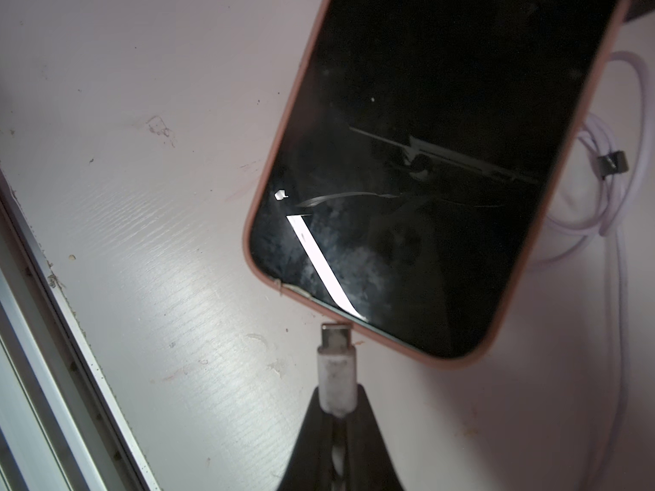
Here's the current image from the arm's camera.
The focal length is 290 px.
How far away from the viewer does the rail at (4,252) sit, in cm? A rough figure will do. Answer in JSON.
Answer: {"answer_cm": 20}
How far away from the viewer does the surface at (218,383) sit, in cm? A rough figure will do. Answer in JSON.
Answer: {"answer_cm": 19}
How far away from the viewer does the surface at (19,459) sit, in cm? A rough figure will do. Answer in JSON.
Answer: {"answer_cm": 18}
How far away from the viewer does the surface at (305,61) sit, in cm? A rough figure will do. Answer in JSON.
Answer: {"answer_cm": 9}
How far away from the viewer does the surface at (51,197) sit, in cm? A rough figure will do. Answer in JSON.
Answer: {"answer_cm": 20}
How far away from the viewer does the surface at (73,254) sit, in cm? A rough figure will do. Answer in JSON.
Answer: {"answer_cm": 20}
